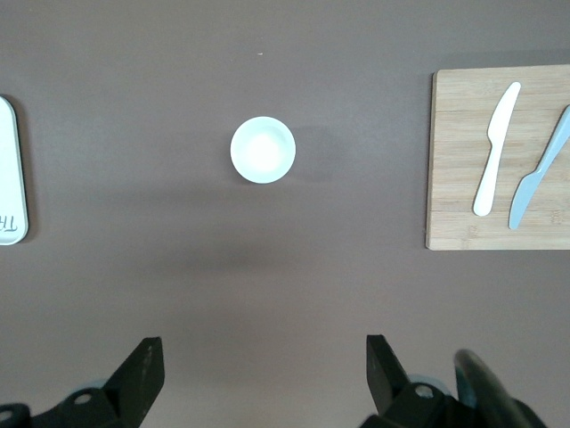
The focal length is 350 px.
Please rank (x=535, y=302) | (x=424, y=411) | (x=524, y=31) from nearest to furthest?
(x=424, y=411)
(x=524, y=31)
(x=535, y=302)

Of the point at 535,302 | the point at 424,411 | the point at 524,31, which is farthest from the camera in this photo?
the point at 535,302

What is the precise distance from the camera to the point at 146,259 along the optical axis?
516 mm

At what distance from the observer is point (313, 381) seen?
535mm

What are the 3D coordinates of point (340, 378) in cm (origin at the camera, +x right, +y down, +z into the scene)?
(8.3, 25.3, 53.2)

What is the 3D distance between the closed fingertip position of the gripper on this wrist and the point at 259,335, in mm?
385

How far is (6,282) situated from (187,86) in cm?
42.0

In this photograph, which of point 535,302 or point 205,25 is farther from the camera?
point 535,302

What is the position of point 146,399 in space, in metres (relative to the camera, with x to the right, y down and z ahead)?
(-0.054, 0.070, 0.131)

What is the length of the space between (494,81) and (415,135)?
0.115m

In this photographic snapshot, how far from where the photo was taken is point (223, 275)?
1.684 ft

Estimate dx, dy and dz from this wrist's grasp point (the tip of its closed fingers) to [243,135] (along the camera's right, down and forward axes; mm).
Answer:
(-40, -152, 237)

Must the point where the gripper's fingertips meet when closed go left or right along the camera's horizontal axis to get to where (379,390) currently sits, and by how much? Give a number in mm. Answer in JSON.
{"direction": "right", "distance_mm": 45}

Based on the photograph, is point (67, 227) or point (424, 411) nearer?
point (424, 411)

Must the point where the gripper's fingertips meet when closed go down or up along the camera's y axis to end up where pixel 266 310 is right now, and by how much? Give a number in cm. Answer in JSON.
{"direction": "down", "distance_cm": 8.4}

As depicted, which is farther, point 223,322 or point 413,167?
point 223,322

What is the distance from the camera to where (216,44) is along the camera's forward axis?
1.503 ft

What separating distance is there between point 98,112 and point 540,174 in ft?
1.998

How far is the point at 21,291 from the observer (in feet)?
1.762

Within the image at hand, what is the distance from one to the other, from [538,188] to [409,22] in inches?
10.94

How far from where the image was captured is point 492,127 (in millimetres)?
445

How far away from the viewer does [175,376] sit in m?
0.547

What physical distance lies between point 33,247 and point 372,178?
1.703 feet

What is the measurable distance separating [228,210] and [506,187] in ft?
1.251

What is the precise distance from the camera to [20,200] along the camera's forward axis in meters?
0.507

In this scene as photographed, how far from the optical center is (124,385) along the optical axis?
113mm

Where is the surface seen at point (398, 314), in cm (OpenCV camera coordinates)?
(16.5, 14.6, 50.9)
